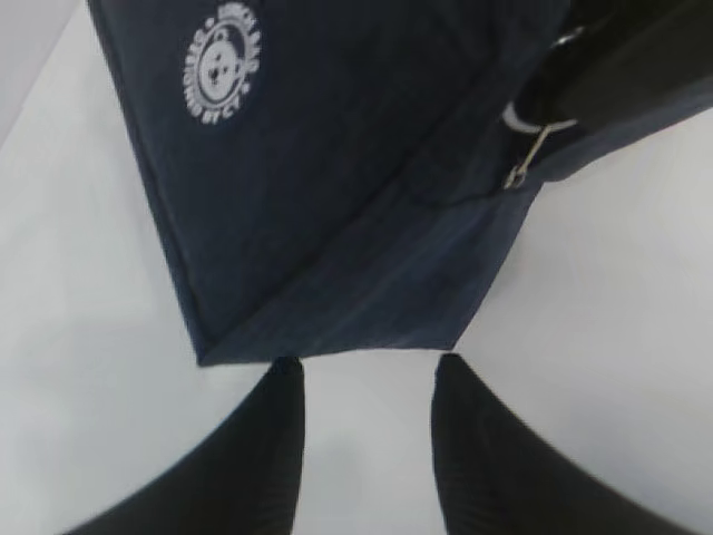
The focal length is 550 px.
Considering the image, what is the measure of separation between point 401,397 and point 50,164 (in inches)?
10.74

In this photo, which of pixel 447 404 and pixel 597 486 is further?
pixel 447 404

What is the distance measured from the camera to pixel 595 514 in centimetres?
6.8

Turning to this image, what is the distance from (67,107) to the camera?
1.212ft

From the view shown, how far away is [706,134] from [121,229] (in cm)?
31.4

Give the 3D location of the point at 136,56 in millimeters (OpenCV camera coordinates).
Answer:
(-106, -93, 267)

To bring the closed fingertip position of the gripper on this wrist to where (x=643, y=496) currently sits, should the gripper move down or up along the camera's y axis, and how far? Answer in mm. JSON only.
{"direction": "down", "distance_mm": 64}

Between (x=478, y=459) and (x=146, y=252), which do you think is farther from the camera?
(x=146, y=252)

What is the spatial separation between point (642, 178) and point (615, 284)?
52mm

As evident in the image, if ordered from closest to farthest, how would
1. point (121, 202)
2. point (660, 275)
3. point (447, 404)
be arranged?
point (447, 404)
point (660, 275)
point (121, 202)

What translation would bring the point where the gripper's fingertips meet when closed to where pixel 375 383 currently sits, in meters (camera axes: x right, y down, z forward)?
(0.007, 0.030, 0.145)

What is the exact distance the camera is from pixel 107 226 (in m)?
0.335

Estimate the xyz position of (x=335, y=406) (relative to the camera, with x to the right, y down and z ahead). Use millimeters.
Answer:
(-10, 77, 267)

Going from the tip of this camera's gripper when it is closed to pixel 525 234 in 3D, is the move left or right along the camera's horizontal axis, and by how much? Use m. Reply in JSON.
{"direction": "right", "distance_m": 0.079}

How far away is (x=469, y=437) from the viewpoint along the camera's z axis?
8.8 cm

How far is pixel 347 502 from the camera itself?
9.97 inches

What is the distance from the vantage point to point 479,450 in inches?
3.27

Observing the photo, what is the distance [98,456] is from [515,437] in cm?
27.5

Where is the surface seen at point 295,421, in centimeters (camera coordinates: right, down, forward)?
(-1.2, 3.3, 10.5)

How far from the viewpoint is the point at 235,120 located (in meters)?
0.211

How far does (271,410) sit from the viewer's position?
92mm

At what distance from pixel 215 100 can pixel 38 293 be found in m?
0.199

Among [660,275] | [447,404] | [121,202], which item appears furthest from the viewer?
[121,202]

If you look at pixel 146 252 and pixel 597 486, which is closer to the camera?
pixel 597 486

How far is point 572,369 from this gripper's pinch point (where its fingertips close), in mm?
155

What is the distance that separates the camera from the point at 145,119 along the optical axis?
0.259 metres

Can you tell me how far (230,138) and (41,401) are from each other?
0.688ft
